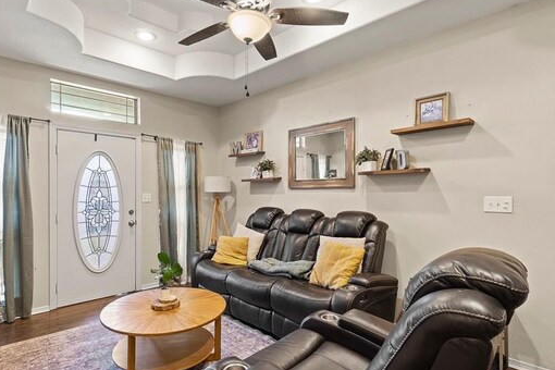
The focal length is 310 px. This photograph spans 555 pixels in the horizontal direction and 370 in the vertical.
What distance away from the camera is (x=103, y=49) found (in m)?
3.36

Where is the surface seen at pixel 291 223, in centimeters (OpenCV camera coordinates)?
(15, 46, 372)

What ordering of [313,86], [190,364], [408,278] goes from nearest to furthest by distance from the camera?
[190,364] < [408,278] < [313,86]

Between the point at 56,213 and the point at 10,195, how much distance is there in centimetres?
50

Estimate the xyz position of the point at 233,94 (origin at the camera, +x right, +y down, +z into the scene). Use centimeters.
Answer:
(-67, -133, 466)

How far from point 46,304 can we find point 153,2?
346 cm

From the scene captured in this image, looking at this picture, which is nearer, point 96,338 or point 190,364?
point 190,364

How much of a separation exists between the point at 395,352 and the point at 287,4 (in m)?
3.05

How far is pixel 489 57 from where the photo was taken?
9.20ft

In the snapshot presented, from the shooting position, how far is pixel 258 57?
3783mm

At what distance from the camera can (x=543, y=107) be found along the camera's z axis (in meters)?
2.55

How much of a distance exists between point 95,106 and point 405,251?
4.10m

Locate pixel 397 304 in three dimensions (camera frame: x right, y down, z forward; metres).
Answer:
(1.16, 1.17, 3.13)

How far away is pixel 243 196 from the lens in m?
4.86

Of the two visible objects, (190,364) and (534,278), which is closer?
(190,364)

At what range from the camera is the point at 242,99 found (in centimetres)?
490

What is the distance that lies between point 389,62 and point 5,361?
4.34m

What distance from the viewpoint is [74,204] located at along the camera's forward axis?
3.64 metres

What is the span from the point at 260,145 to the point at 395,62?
1.99 metres

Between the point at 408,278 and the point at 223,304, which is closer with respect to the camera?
the point at 223,304

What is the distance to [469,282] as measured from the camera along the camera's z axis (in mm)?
984

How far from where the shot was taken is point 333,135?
12.5ft

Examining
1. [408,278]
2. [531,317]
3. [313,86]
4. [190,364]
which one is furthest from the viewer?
[313,86]
